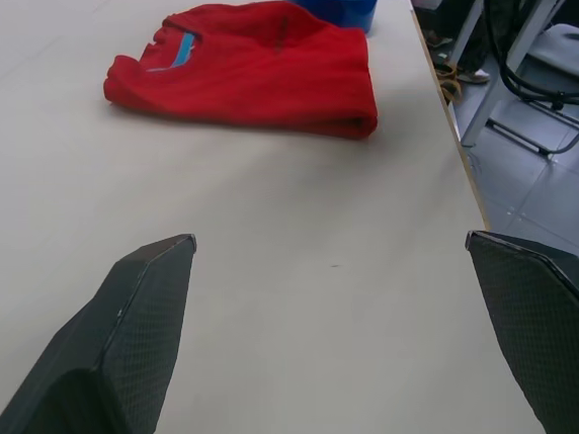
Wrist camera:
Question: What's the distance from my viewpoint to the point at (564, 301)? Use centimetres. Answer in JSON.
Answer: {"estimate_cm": 6.6}

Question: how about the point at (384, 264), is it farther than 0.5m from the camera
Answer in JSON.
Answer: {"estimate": false}

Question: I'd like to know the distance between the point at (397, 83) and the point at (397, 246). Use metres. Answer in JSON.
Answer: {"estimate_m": 0.217}

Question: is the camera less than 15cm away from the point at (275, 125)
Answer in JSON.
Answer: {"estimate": false}

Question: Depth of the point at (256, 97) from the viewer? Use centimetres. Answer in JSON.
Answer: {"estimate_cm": 29.9}

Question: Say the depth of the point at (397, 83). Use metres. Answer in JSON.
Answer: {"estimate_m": 0.377}

